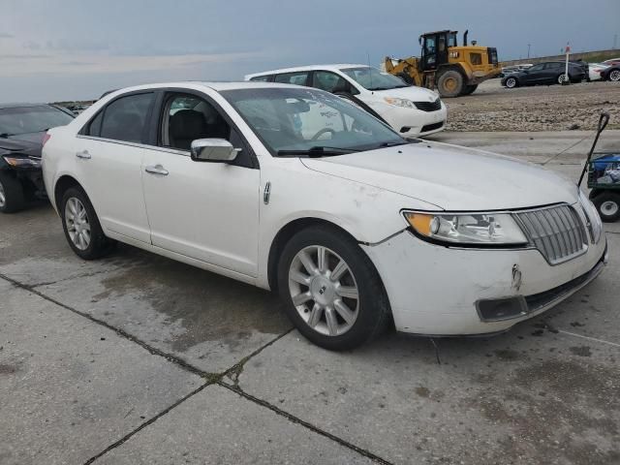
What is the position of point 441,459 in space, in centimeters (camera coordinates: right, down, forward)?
(55, 96, 231)

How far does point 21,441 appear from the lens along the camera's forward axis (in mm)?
2559

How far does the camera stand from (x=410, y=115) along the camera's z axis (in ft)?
36.4

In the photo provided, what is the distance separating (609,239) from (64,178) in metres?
4.95

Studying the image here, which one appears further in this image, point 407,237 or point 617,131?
point 617,131

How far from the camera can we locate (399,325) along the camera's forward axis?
290cm

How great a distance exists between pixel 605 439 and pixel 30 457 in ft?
8.28

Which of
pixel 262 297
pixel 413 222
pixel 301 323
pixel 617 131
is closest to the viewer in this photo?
pixel 413 222

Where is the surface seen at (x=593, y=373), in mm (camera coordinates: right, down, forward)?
(1474, 733, 2854)

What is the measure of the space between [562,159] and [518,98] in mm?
15232

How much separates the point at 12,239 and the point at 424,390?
524cm

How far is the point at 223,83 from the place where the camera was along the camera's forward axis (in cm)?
426

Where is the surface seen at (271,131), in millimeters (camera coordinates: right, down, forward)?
(-256, -676, 3664)

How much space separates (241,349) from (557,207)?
2.00 meters

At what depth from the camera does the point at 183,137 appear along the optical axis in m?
4.05

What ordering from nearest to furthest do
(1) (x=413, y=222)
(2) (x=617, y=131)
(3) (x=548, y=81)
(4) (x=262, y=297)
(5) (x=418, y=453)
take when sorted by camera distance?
(5) (x=418, y=453) < (1) (x=413, y=222) < (4) (x=262, y=297) < (2) (x=617, y=131) < (3) (x=548, y=81)

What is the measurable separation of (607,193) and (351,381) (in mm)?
3783

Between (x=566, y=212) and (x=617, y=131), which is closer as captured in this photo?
(x=566, y=212)

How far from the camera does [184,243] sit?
155 inches

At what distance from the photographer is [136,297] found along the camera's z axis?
165 inches

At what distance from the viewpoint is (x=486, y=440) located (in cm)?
241

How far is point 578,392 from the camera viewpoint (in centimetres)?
270

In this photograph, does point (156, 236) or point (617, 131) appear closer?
point (156, 236)
